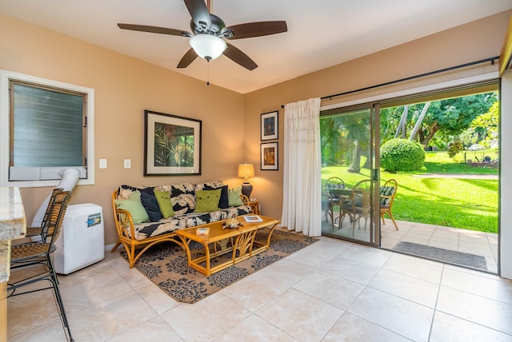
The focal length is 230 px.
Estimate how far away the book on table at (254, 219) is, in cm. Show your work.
Edge pixels: (243, 218), (261, 218)
Real size ≈ 25.5 cm
Apparent size = 261 − 243 = 18 px
Distance from the camera = focal length × real size ÷ apparent size = 230 × 25.5 ÷ 18 = 325.8 cm
